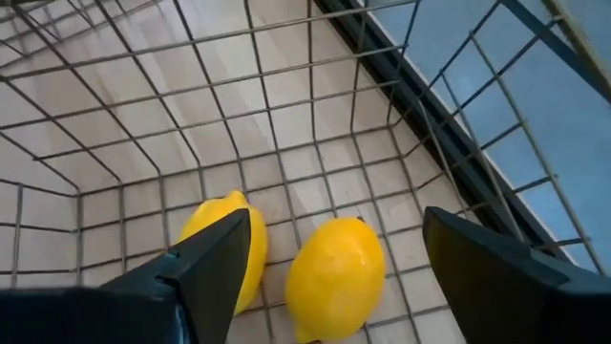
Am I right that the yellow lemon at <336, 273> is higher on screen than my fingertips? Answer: No.
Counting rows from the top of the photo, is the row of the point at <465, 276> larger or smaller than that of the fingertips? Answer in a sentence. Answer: The row number is larger for the point at <465, 276>.
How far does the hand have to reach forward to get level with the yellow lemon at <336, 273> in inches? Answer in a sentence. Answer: The axial distance from the jaws to the yellow lemon at <336, 273> is 0.8 in.
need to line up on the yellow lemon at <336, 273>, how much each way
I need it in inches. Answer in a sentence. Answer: To aim the arm at the yellow lemon at <336, 273>, jog it 0.2 in right and 1.4 in down.
